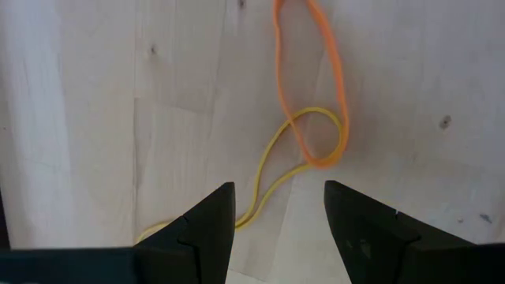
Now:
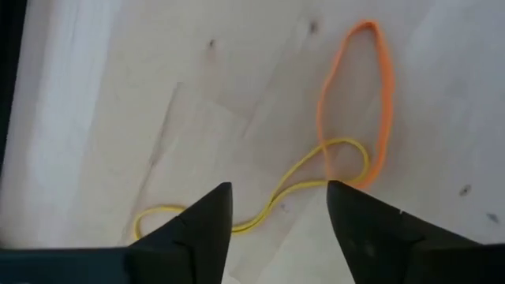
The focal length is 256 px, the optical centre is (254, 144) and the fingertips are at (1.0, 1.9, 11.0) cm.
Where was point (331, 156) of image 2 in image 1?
[301, 130]
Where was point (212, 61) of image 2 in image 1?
[158, 67]
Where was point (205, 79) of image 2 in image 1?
[158, 86]
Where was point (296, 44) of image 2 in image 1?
[231, 25]
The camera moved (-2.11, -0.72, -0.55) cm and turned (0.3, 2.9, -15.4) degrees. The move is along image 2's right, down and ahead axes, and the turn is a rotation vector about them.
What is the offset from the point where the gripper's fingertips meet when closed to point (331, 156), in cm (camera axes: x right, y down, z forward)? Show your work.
Same point in image 1: (301, 130)
Lens distortion: small
Without the rotation = (301, 130) rotated by (-0.3, -2.9, 15.4) degrees = (290, 143)
Disparity in x = 290 - 331 = -41 px
Pixels from centre = 290 - 254 = 36 px
Depth = (focal length * move right - pixels from centre * move ahead) / disparity = (256 * (-2.11) - 36 * (-0.55)) / (-41) = (-540.16 - (-19.8)) / (-41) = -520.36 / (-41) = 12.7 cm
Right of the camera = (x - centre x) * depth / focal length = (331 - 254) * 12.7 / 256 = 3.8 cm
Down from the camera = (y - centre y) * depth / focal length = (156 - 144) * 12.7 / 256 = 0.6 cm
From the fingertips = (right, down, depth) - fingertips = (3.8, 0.6, 12.7) - (1.0, 1.9, 11.0) = (2.8, -1.3, 1.7) cm
Is that point where the fingertips would close? no
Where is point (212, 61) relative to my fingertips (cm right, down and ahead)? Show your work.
Same point in image 1: (158, 67)
Lens distortion: small
Without the rotation = (158, 67) rotated by (-0.3, -2.9, 15.4) degrees = (168, 42)
Disparity in x = 168 - 212 = -44 px
Pixels from centre = 168 - 254 = -86 px
Depth = (focal length * move right - pixels from centre * move ahead) / disparity = (256 * (-2.11) - (-86) * (-0.55)) / (-44) = (-540.16 - 47.3) / (-44) = -587.46 / (-44) = 13.4 cm
Right of the camera = (x - centre x) * depth / focal length = (212 - 254) * 13.4 / 256 = -2.2 cm
Down from the camera = (y - centre y) * depth / focal length = (61 - 144) * 13.4 / 256 = -4.3 cm
From the fingertips = (right, down, depth) - fingertips = (-2.2, -4.3, 13.4) - (1.0, 1.9, 11.0) = (-3.2, -6.2, 2.4) cm
Is that point where the fingertips would close? no
